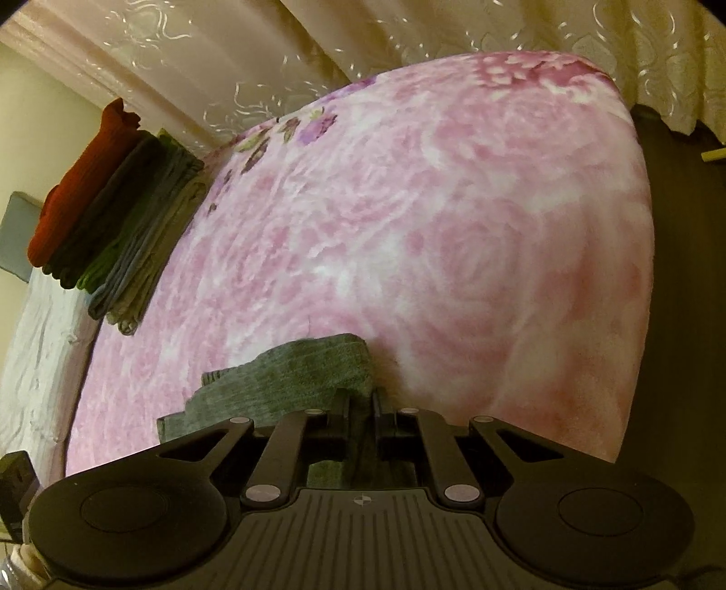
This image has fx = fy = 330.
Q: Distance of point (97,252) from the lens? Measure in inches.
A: Roughly 15.9 in
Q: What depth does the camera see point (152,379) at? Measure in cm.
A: Roughly 38.8 cm
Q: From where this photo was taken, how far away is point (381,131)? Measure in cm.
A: Roughly 26.7 cm
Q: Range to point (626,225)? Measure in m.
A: Roughly 0.129 m
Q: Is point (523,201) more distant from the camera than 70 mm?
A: Yes
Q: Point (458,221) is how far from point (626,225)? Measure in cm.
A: Roughly 9.7 cm
